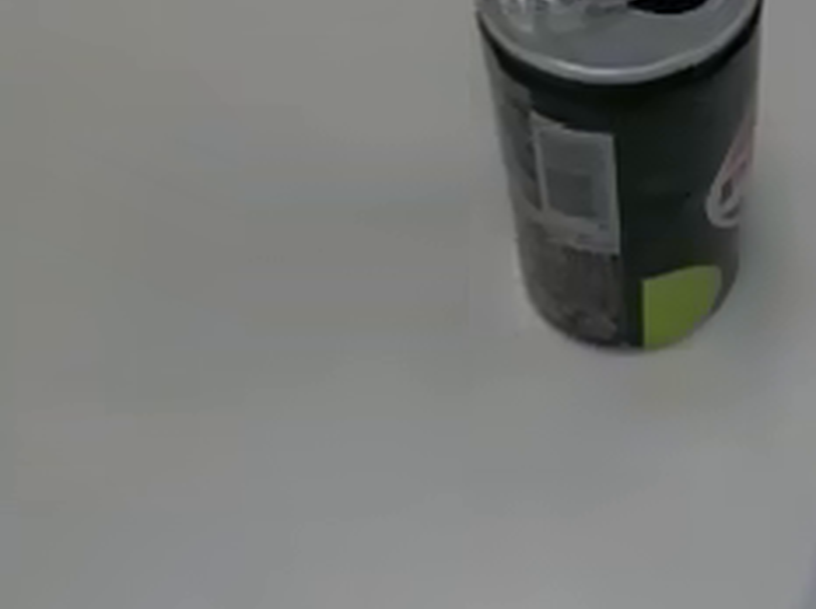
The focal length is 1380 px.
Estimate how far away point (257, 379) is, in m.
0.336
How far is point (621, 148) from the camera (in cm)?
25.3
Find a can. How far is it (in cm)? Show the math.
Position in the image: (621, 50)
Edges: (495, 106), (754, 106)
Span in the image = 754 - 495 = 259 px
Actual span ≈ 4.9 cm
Distance = focal length × actual span / span in the image = 1380 × 4.9 / 259 = 26.1 cm
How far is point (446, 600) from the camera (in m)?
0.302
